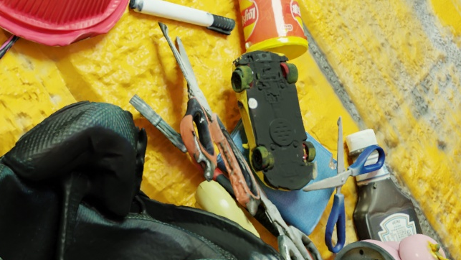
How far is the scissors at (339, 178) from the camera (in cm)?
71.7
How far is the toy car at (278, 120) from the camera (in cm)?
68.5
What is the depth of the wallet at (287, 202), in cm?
72.1
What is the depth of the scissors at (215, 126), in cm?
62.7
